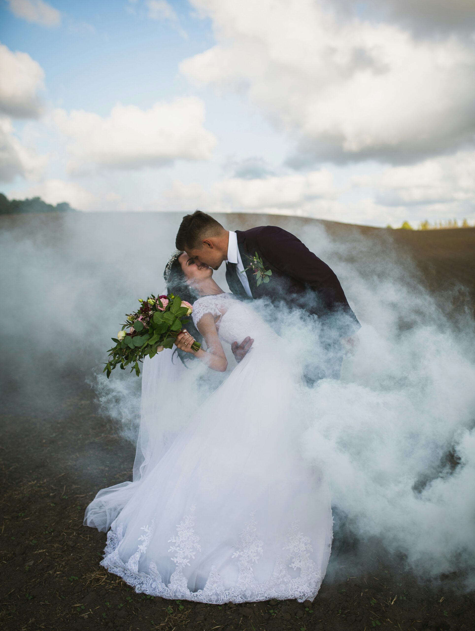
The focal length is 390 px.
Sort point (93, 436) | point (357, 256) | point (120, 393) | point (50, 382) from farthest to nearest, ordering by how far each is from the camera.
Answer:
point (357, 256) > point (50, 382) > point (120, 393) > point (93, 436)

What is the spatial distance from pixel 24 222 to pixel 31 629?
1281cm

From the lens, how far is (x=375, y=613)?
221 centimetres

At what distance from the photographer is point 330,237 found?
12.4 m

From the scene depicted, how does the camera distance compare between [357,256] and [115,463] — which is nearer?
[115,463]

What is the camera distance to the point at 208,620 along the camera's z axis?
219 cm

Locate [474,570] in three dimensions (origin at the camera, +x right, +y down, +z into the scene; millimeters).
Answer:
(1498, 1611, 2439)

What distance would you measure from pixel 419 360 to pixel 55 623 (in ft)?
10.8

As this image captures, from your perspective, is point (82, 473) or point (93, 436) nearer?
point (82, 473)

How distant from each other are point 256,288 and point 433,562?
215 cm

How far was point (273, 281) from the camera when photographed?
2768mm

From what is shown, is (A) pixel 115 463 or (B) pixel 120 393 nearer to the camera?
(A) pixel 115 463

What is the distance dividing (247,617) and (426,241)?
15939mm

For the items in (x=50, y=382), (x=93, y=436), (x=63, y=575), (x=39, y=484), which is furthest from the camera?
(x=50, y=382)

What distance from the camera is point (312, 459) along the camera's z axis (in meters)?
2.47

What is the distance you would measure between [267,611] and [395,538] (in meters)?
1.01

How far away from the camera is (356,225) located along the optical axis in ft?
53.7

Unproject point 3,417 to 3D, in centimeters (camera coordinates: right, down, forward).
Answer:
(-331, 144, 545)

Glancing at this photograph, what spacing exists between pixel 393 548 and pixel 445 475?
0.66m

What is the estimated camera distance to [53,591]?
2498mm

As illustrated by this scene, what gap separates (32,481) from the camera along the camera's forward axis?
3873 millimetres

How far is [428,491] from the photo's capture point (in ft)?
8.27

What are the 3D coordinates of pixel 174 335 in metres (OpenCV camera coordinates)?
(-0.43, 0.13, 2.61)
